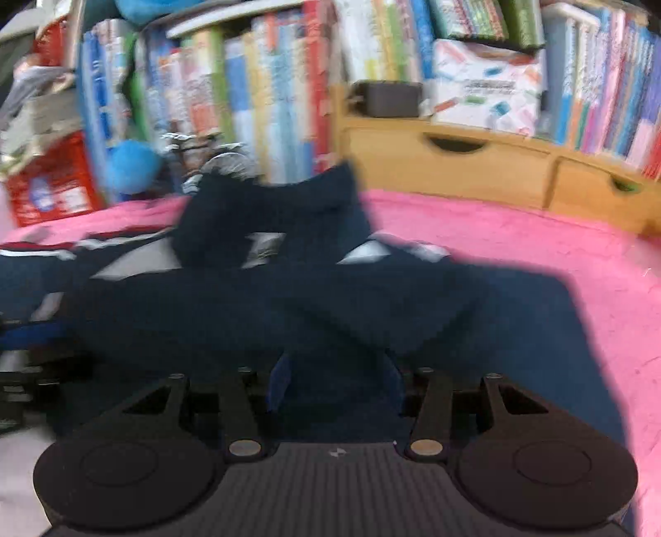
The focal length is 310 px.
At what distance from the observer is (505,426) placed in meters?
0.059

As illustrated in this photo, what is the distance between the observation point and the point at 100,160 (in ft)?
1.056

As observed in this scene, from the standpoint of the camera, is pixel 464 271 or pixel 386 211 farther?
pixel 386 211

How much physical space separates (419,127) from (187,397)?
30.4 cm

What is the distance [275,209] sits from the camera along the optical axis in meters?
0.267

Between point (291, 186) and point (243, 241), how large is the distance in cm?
7.6

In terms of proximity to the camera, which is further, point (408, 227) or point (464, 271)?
point (408, 227)

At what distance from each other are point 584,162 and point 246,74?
1.344ft

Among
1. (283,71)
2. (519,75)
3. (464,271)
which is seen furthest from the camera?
(283,71)

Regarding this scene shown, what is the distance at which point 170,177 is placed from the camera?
34.6 cm

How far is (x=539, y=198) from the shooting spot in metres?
0.287

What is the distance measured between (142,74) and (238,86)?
138 mm

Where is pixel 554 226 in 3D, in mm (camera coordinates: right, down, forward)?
(236, -65, 271)

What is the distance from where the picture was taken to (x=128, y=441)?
0.050 m

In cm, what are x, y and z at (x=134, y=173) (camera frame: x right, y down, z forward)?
(-25.2, -14.0, 30.5)

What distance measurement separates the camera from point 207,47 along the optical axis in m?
0.265

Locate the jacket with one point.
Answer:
(331,297)

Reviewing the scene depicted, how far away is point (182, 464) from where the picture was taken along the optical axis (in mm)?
47
